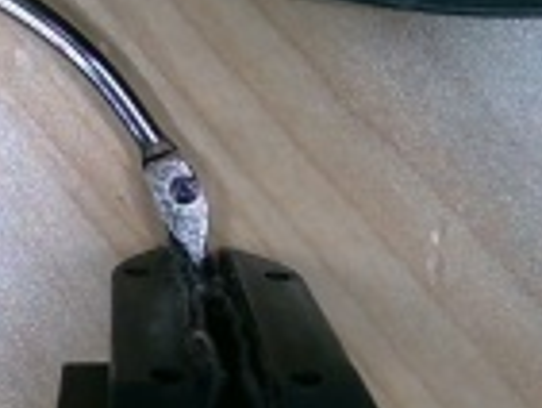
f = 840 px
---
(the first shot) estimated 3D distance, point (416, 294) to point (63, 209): 4.6 cm
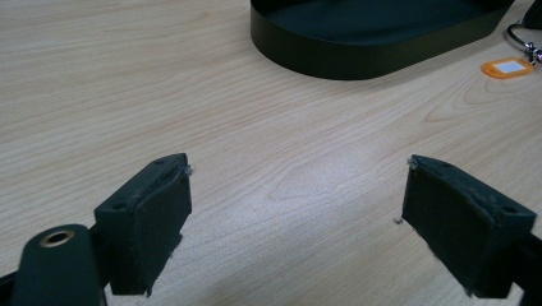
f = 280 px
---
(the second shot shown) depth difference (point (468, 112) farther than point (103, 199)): 6.0 cm
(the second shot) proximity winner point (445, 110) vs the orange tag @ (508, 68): point (445, 110)
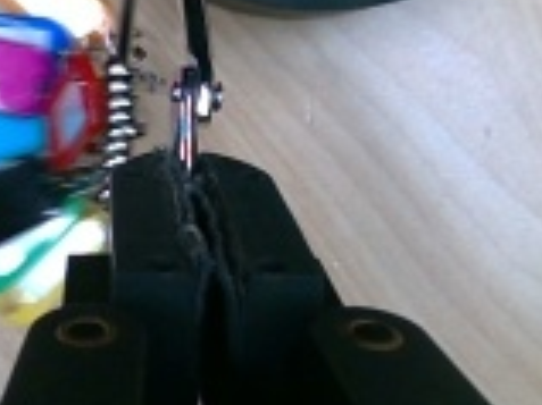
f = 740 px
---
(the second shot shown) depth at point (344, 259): 12.9 cm
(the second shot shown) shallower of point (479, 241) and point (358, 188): point (479, 241)
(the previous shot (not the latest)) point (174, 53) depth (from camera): 23.6 cm
